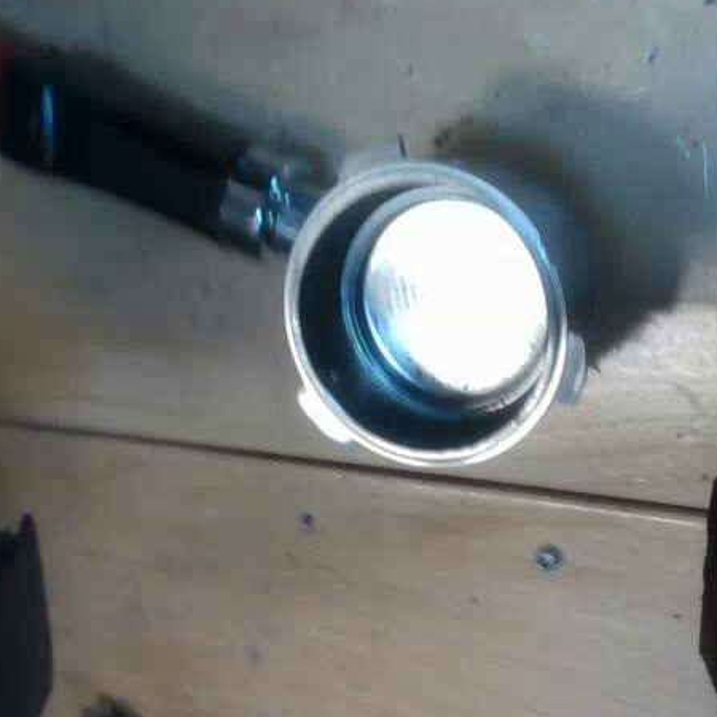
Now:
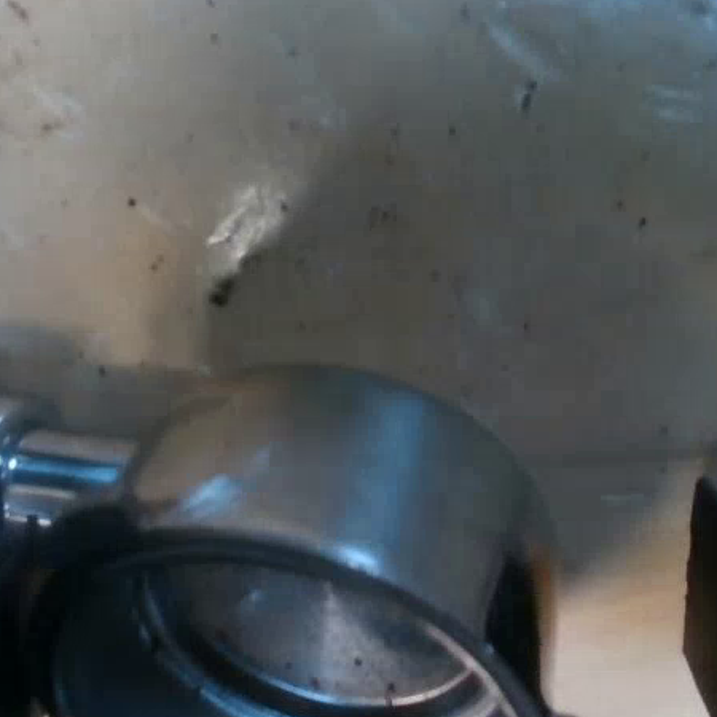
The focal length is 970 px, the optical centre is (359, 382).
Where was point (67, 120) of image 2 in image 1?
[392, 12]
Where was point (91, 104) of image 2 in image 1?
[409, 6]
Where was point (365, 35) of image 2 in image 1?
[576, 2]
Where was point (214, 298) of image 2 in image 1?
[436, 141]
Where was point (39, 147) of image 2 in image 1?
[369, 25]
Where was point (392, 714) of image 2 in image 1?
[458, 398]
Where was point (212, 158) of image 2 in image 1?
[466, 53]
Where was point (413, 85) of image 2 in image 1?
[593, 36]
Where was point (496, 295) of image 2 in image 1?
[601, 173]
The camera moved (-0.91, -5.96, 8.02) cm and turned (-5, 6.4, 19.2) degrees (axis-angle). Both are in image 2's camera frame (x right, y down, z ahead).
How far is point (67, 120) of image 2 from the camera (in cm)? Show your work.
Match in image 1: (392, 12)
Lens distortion: small
Without the rotation = (392, 12) rotated by (5, -6.4, -19.2) degrees = (140, -62)
Disparity in y = -62 - 120 = -182 px
Pixels from centre = -62 - 382 = -444 px
Depth = (focal length * move down - pixels from centre * move ahead) / disparity = (970 * (-5.96) - (-444) * 8.02) / (-182) = (-5781.2 - (-3560.88)) / (-182) = -2220.32 / (-182) = 12.2 cm
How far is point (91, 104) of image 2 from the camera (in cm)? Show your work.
Match in image 1: (409, 6)
Lens distortion: small
Without the rotation = (409, 6) rotated by (5, -6.4, -19.2) degrees = (155, -74)
Disparity in y = -74 - 104 = -178 px
Pixels from centre = -74 - 382 = -456 px
Depth = (focal length * move down - pixels from centre * move ahead) / disparity = (970 * (-5.96) - (-456) * 8.02) / (-178) = (-5781.2 - (-3657.12)) / (-178) = -2124.08 / (-178) = 11.9 cm
